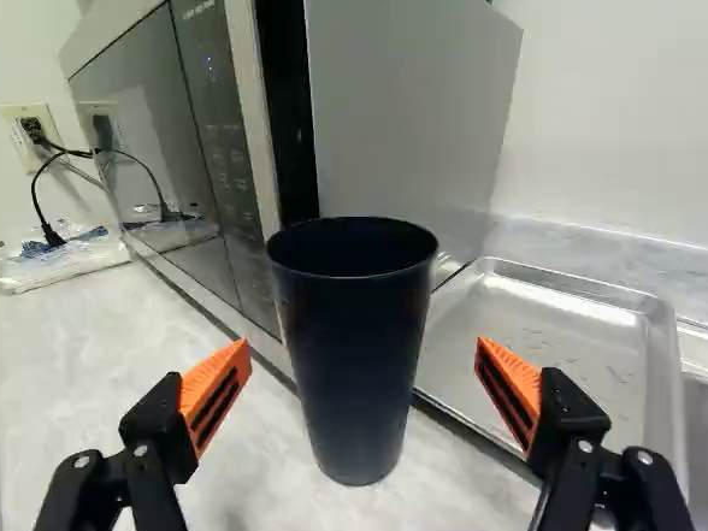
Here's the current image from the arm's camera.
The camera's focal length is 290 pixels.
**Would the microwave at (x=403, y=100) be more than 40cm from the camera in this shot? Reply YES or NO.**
NO

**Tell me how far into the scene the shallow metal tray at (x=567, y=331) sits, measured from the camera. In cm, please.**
33.5cm

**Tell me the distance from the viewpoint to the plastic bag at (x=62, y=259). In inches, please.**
19.1in

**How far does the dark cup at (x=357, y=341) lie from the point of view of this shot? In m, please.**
0.125m

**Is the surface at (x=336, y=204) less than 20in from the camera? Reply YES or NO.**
YES

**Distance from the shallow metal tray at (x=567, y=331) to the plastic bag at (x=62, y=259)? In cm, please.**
76.7cm

